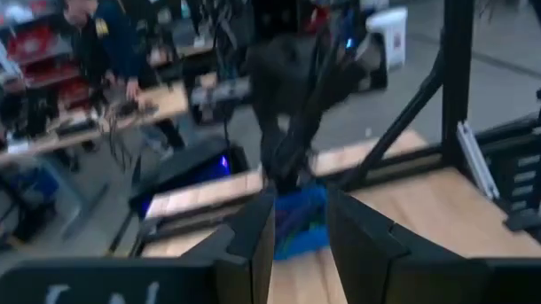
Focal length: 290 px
<question>How far does the point at (490, 17) sit from the point at (162, 172) in m?</question>
<answer>5.2</answer>
<question>How far apart, point to point, are the point at (228, 225) and the point at (34, 211) in m?</question>
<answer>3.2</answer>
<question>As seen in the photo, which lies farther from the camera: the point at (490, 17) or the point at (34, 211)?</question>
<answer>point at (490, 17)</answer>
<question>Estimate the camera's range to the point at (111, 126). (Unit: m)</question>
<answer>1.8</answer>
<question>What distance separates the point at (335, 224) from the camera in m?</question>
<answer>0.1</answer>
<question>Which of the point at (162, 172) and the point at (414, 237) is at the front, depth-wise?</question>
<answer>point at (414, 237)</answer>
<question>is the point at (228, 225) further away than 0.2 m from cam</question>
<answer>no</answer>
